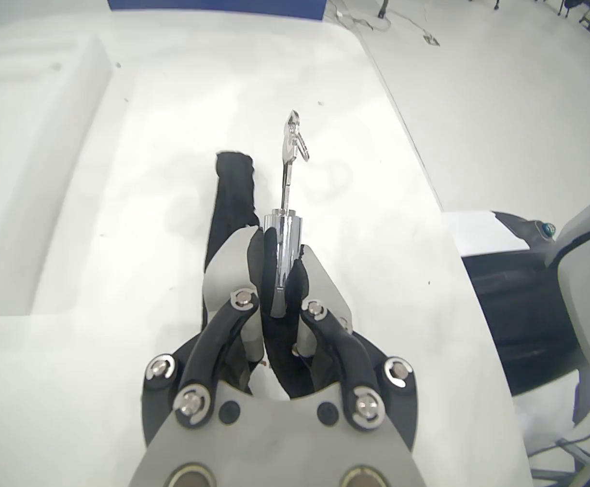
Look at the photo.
Report the depth value at point (144,313). Give it in inches. A rough figure will do. Number only. -> 6
What distance is the silver key at (289,145) from the camera at (inches)? A rough figure will do. Number only. -> 5
Is point (44,308) nearer the camera than the white table at (153,112), or is it the reverse? -> point (44,308)
What's the camera depth reading for point (120,215) (inches)? A rough figure will do. Number only. -> 8
How far does the camera sit from point (134,381) (inches)? A rough figure will do. Number only. -> 6
